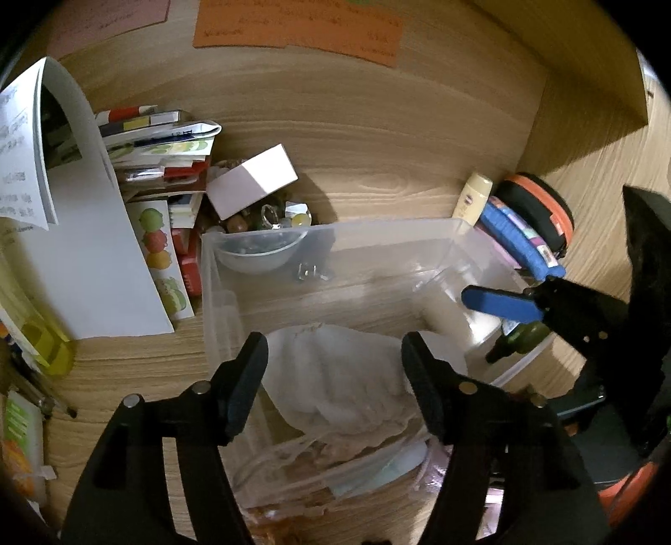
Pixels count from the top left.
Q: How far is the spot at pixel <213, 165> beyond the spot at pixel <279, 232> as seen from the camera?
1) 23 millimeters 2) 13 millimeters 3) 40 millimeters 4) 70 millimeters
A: 3
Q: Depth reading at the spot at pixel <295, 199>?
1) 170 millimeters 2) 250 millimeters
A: 2
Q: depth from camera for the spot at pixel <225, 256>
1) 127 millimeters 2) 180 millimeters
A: 2
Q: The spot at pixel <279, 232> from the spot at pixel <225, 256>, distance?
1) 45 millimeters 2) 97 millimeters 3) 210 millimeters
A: 1
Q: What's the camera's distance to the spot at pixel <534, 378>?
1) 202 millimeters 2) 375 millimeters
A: 1
